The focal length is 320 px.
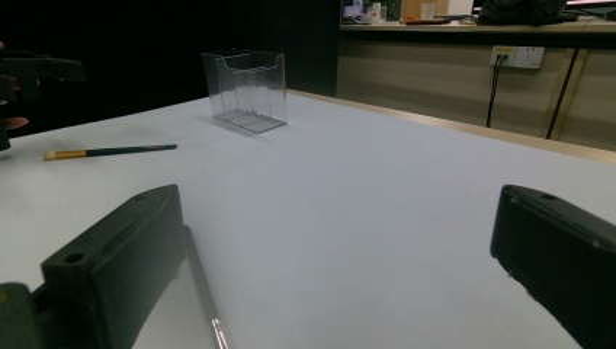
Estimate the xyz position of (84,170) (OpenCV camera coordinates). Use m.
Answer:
(-0.257, -0.004, 0.362)

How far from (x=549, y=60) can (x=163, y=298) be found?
1.490 metres

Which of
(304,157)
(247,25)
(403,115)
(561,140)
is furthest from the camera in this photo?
(561,140)

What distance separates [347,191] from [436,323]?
146mm

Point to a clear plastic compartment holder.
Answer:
(247, 87)

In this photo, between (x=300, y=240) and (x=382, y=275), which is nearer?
(x=382, y=275)

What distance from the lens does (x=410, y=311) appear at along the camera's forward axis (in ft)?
0.580

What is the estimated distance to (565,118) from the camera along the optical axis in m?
1.227

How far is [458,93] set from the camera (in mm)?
1432

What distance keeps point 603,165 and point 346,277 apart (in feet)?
1.015

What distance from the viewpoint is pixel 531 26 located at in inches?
45.36

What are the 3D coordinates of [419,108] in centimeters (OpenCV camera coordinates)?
(56.0, -33.0, 158.0)

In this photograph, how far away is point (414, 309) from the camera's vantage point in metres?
0.178

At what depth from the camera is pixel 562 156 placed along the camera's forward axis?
34.1cm

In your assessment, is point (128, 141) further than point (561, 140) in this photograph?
No

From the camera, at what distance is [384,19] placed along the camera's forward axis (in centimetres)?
185.1

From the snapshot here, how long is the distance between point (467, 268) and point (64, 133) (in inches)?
22.53

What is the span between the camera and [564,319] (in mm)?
63
